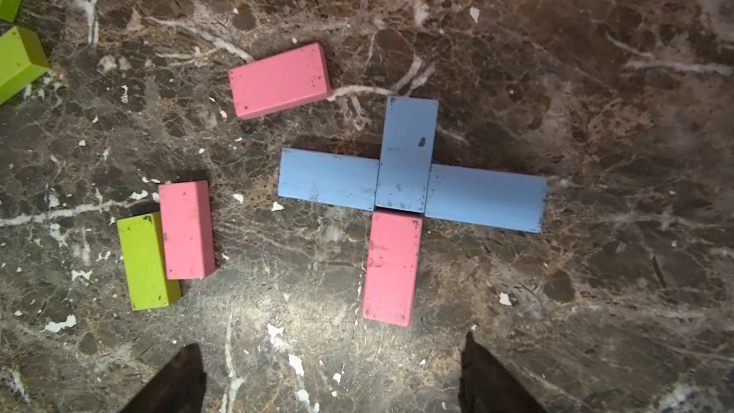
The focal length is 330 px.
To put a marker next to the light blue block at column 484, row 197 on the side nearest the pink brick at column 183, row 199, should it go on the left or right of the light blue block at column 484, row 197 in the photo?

left

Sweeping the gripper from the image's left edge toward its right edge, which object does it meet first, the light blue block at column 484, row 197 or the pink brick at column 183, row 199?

the pink brick

